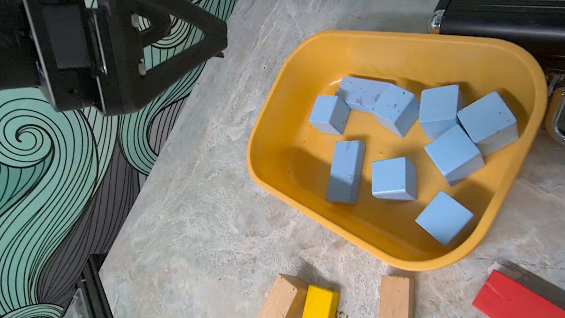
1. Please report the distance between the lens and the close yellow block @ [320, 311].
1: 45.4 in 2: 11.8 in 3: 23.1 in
2
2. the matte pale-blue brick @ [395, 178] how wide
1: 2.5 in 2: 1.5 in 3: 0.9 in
2
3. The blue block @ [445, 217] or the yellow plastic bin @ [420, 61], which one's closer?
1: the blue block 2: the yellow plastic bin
1
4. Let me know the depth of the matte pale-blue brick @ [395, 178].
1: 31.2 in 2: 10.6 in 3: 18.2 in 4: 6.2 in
2
